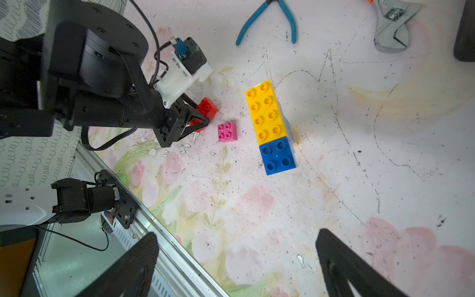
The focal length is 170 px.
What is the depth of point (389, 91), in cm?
22.8
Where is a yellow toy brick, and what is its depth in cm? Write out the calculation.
Pixel: (264, 110)
Edges: (255, 86), (274, 140)
Size in the image = sqrt((274 - 255)^2 + (140 - 86)^2) = 57 px
Real size ≈ 6.2 cm
Depth = focal length * real size / size in the image = 170 * 6.2 / 57 = 18.5 cm
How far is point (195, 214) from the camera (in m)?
0.359
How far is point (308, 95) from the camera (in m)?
0.274
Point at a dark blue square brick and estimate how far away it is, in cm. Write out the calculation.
Pixel: (276, 151)
Edges: (262, 160), (292, 151)
Size in the image = sqrt((292 - 262)^2 + (160 - 151)^2) = 31 px
Real size ≈ 3.1 cm
Depth = focal length * real size / size in the image = 170 * 3.1 / 31 = 17.0 cm
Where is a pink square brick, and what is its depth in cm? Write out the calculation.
Pixel: (226, 129)
Edges: (226, 123), (228, 141)
Size in the image = sqrt((228 - 226)^2 + (141 - 123)^2) = 18 px
Real size ≈ 3.4 cm
Depth = focal length * real size / size in the image = 170 * 3.4 / 18 = 32.1 cm
